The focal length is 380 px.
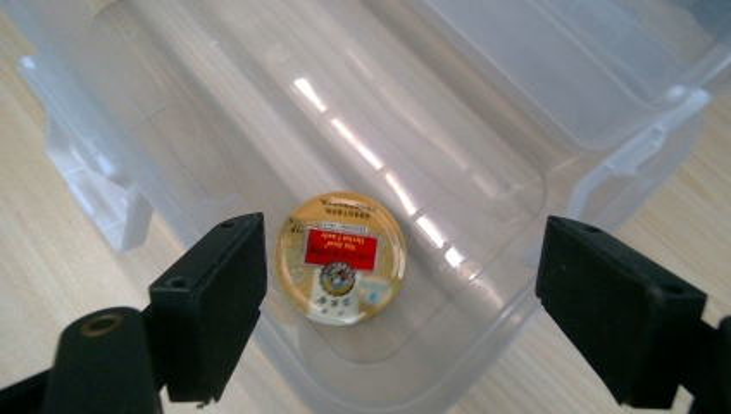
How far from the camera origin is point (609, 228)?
24.2 cm

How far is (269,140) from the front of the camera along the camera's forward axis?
0.245 meters

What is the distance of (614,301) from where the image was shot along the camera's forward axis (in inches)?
2.82

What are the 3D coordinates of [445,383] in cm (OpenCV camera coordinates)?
(4.5, 9.9, 20.9)

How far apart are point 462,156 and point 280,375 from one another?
0.573 ft

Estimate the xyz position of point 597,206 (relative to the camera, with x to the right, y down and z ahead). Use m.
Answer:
(0.154, 0.000, 0.246)

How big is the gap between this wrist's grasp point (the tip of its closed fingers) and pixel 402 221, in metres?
0.123

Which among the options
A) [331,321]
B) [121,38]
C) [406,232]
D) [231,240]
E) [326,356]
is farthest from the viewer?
[121,38]

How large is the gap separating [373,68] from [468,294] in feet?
0.543

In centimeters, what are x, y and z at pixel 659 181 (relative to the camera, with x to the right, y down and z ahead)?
(20.2, -1.7, 25.4)

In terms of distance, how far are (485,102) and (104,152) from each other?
0.227 meters

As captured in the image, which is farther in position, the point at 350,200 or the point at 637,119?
the point at 637,119

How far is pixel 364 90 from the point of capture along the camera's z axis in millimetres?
260

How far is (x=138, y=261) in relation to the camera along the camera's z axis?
21.8 cm

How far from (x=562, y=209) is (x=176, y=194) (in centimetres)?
24.6

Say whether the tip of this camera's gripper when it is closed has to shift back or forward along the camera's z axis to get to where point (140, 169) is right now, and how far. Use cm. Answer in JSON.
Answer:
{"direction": "forward", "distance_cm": 2.4}

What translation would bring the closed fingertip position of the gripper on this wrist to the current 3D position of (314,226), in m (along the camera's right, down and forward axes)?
(-0.036, 0.004, 0.090)

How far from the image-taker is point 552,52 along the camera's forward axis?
27.9 centimetres

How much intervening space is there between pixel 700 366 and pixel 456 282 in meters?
0.167

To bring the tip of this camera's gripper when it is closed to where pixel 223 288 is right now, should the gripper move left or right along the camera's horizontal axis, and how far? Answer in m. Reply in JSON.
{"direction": "left", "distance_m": 0.036}

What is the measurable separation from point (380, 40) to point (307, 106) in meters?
0.075

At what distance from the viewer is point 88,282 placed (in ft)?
0.699

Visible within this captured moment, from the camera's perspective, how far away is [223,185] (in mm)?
234

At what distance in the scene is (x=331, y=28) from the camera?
0.895 ft

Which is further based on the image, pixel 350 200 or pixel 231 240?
pixel 350 200

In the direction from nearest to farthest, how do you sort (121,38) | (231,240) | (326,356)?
(231,240) < (326,356) < (121,38)

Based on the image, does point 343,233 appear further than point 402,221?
No
